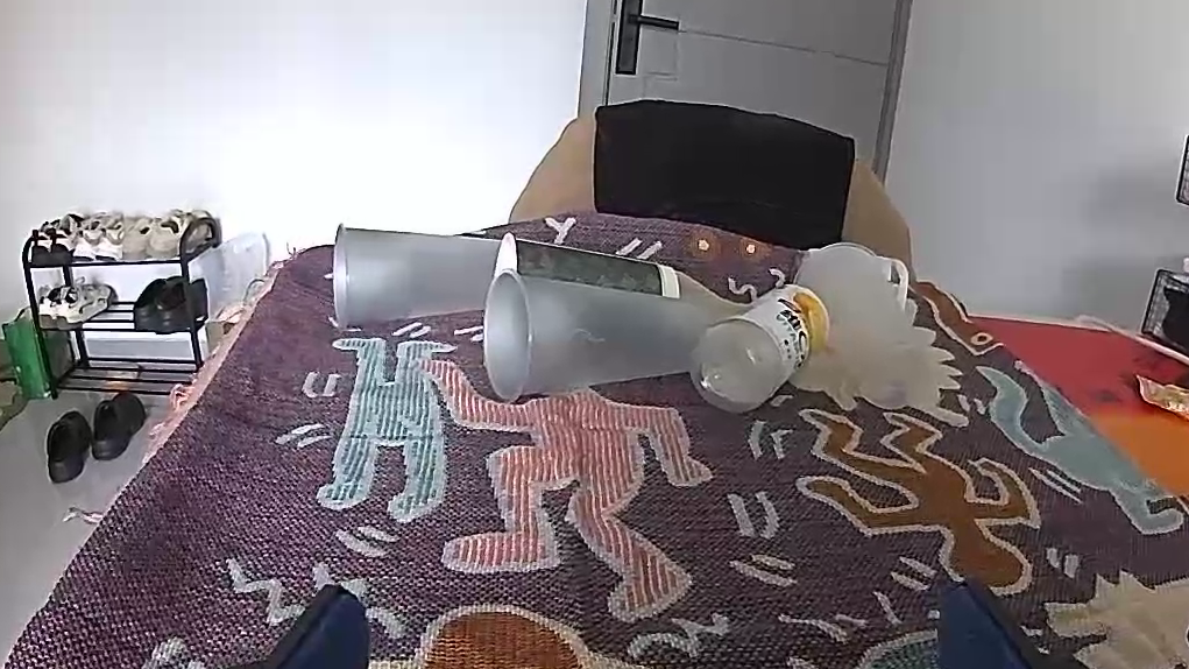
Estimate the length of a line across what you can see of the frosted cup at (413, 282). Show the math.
Real size ≈ 6.8 cm
Endpoints: (411, 317), (418, 233)
Apparent size = √((418 - 411)² + (317 - 233)²) = 84 px
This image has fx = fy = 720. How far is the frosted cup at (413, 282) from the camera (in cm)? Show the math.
Depth = focal length × real size / apparent size = 720 × 6.8 / 84 = 58.3 cm
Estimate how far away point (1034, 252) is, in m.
1.30
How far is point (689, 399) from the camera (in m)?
0.50
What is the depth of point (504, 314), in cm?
46.8
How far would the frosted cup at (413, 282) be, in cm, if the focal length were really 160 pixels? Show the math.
Depth = focal length × real size / apparent size = 160 × 6.8 / 84 = 13.0 cm
